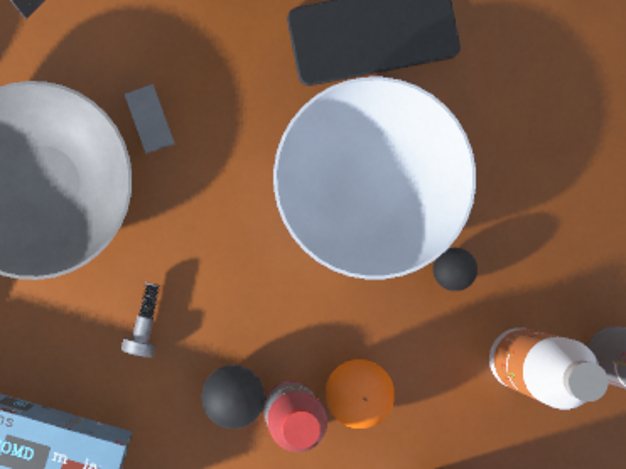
- measured depth of the bowl at pixel column 32, row 179 (inches): 36.3
- the phone at pixel column 373, row 32 distance to camera (inches): 37.5
- depth reading for point column 331, row 71 (inches): 37.3
- camera range to the block at pixel column 149, row 118 (inches): 36.4
- point column 287, row 176 camera distance (inches): 36.3
- distance from camera to point column 469, row 171 (inches): 36.1
- lens-to-point column 58, row 103 distance (inches): 35.6
